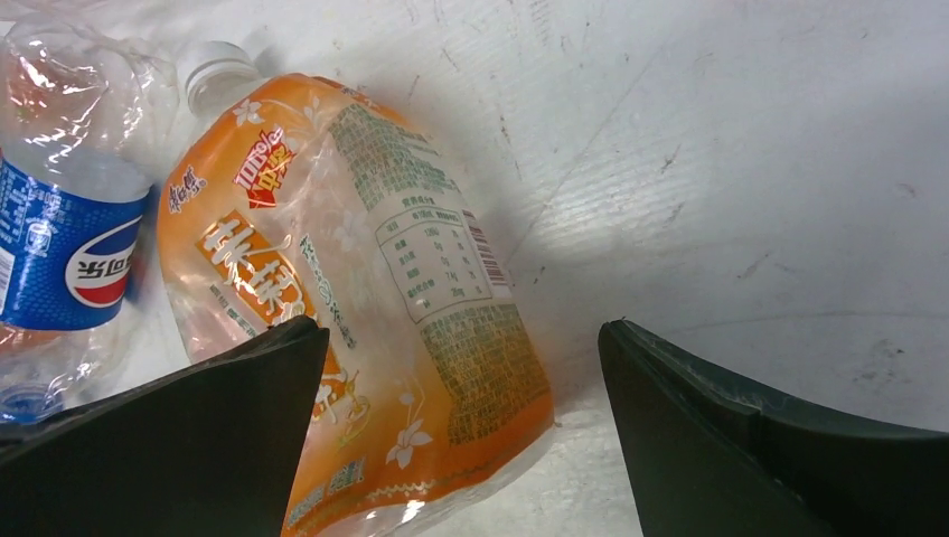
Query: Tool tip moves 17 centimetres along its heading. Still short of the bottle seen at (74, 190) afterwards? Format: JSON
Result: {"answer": false}
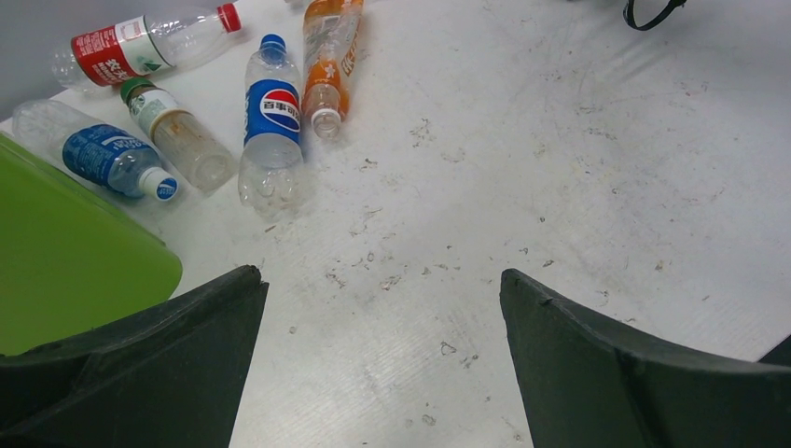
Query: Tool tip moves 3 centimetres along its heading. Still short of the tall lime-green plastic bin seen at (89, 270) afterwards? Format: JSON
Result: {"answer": true}
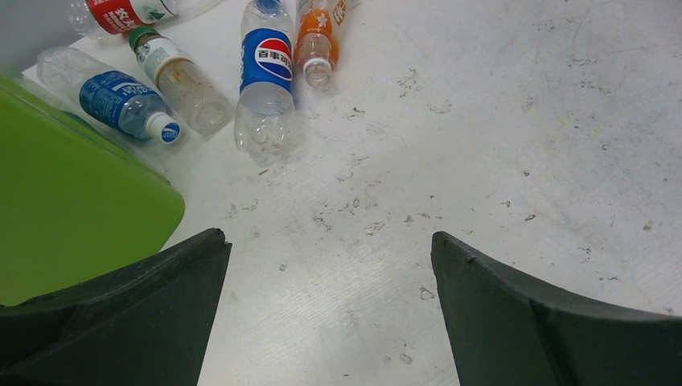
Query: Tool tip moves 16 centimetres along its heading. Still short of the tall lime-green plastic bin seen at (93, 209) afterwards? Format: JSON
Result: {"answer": false}
